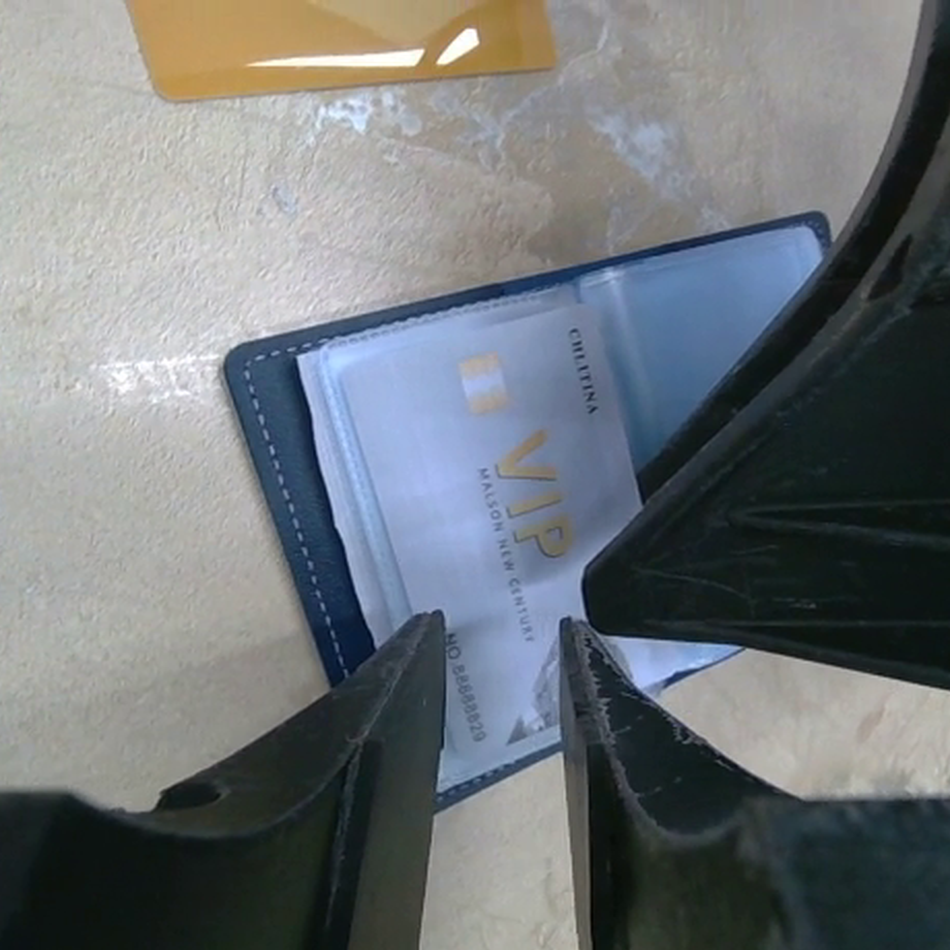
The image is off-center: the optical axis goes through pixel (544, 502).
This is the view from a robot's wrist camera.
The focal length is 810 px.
Suppose the fingertips of the gripper sit at the origin. Along the camera axes, x forward, y right, z up, where is the gold card, in inches?
(-0.1, -2.1, 4.2)

